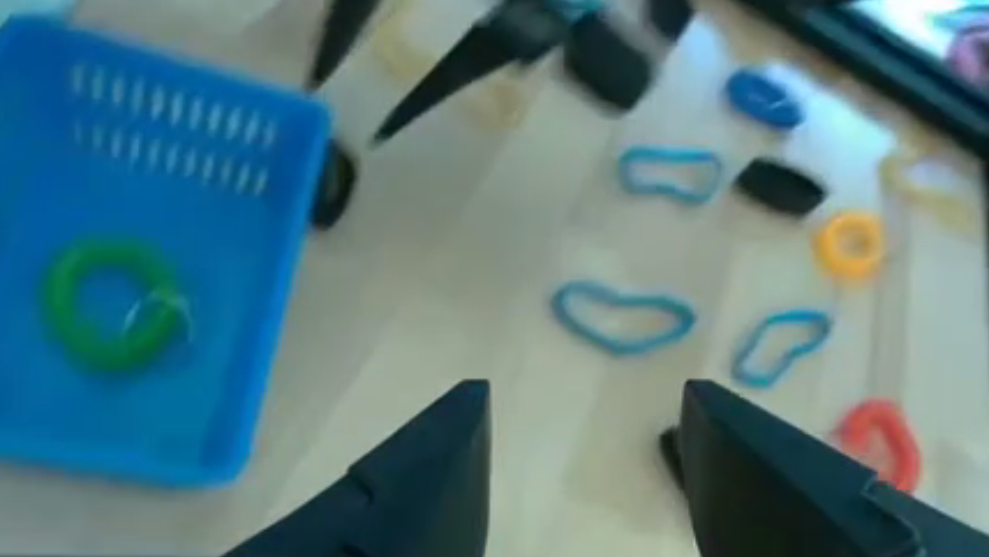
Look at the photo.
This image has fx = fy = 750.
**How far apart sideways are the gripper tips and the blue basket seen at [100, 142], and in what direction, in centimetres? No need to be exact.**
18 centimetres left

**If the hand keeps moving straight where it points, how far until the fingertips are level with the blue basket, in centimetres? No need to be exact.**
20 centimetres

